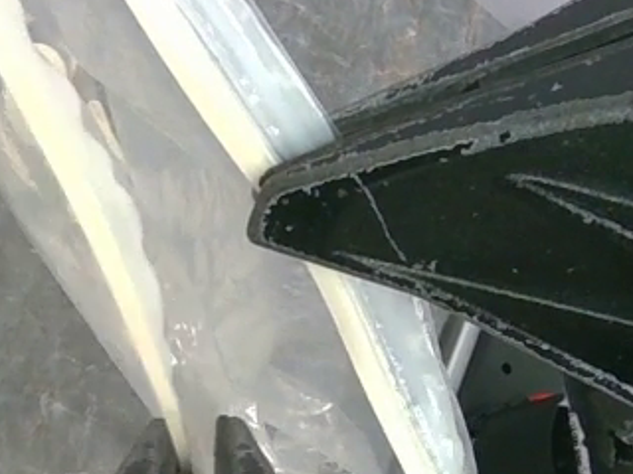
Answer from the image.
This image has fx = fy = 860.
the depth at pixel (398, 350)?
6 in
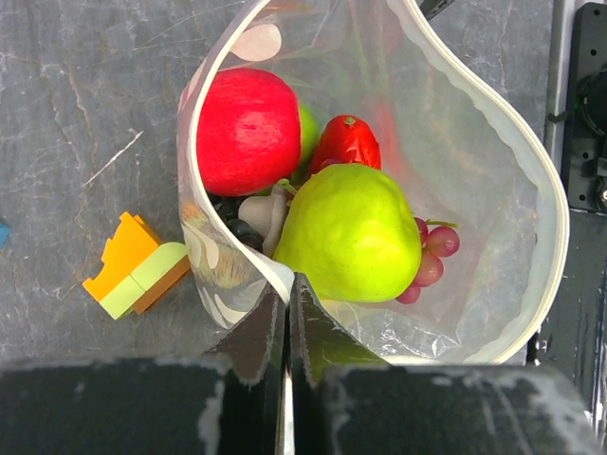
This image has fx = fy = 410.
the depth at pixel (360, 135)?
9 in
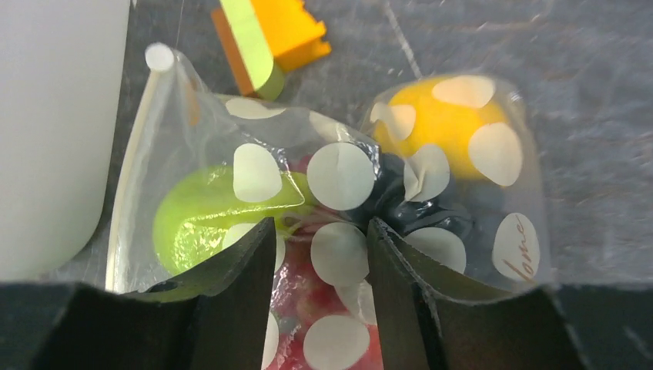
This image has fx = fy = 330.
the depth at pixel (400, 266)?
4 in
